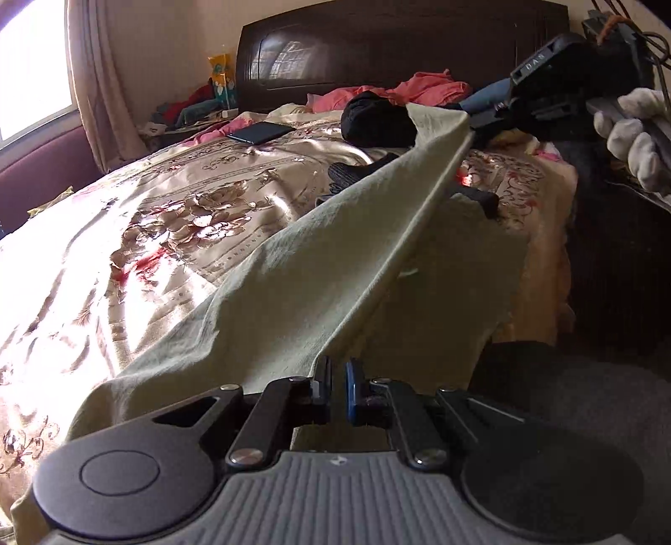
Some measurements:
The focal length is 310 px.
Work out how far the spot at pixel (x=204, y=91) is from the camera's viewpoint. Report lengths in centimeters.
Approximately 157.7 centimeters
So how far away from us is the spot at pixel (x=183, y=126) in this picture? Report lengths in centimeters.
Approximately 152.5 centimeters
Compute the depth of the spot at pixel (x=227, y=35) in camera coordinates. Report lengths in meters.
Approximately 1.308 meters
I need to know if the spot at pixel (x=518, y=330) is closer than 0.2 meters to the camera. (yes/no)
No
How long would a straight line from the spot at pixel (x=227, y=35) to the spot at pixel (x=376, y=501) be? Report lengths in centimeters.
Approximately 213.3 centimeters
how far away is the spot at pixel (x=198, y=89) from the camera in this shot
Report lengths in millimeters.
Approximately 1626 millimeters
